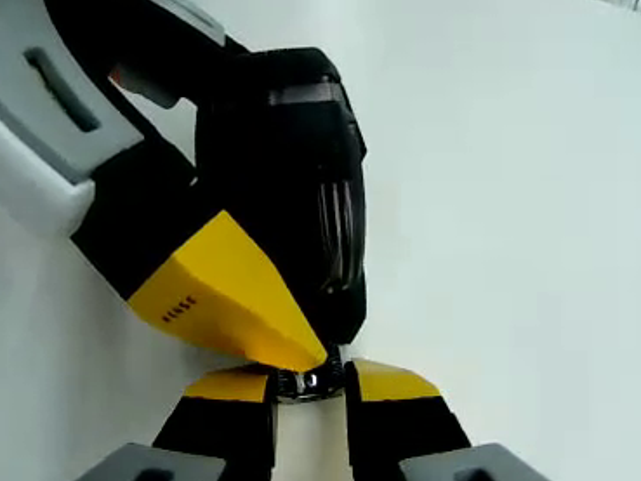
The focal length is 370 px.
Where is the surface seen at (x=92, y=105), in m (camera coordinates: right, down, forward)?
(-0.049, -0.028, 0.064)

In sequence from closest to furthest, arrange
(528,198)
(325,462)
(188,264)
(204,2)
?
(188,264), (325,462), (528,198), (204,2)

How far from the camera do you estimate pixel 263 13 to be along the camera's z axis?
295 millimetres

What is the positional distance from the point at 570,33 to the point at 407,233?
14.36 inches

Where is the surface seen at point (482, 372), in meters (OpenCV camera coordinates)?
(0.062, 0.053, 0.128)

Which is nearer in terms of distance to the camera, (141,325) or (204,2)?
(141,325)

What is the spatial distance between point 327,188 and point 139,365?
0.10 m

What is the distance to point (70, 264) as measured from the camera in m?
0.15

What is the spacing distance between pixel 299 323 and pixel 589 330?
137 mm

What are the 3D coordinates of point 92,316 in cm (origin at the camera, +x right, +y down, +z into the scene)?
(-9.9, 3.7, 13.9)

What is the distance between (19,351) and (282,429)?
126mm

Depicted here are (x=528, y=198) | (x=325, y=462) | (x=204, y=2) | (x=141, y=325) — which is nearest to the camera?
(x=325, y=462)

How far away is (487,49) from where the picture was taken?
10.26 inches

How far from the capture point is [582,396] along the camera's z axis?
0.383 feet

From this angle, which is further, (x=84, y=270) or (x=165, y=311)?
(x=84, y=270)

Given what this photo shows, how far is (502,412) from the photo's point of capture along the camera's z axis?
11.8 cm

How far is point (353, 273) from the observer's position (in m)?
0.10

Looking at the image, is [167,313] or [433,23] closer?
[167,313]

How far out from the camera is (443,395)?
0.12 metres

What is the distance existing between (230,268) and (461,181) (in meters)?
0.14

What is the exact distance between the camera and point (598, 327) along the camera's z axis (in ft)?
0.43

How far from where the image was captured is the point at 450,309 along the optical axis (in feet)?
0.47
